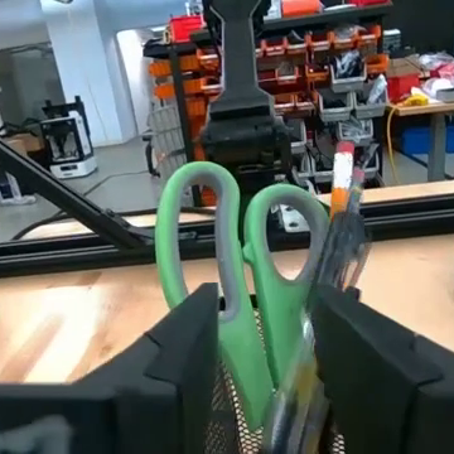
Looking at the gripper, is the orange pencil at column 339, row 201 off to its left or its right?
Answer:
Right
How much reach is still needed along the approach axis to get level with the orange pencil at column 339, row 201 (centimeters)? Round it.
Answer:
5 cm
